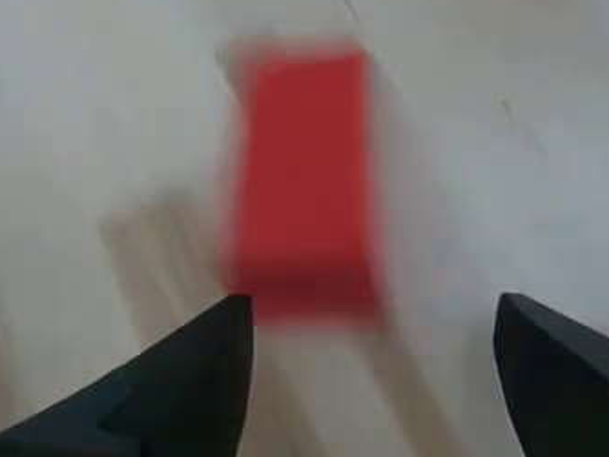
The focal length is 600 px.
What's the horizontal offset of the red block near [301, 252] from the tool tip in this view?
14 millimeters left
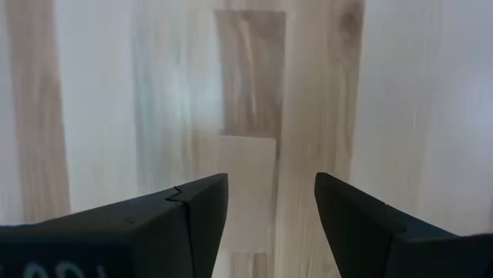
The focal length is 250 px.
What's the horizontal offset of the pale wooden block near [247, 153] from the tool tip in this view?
11 millimeters left
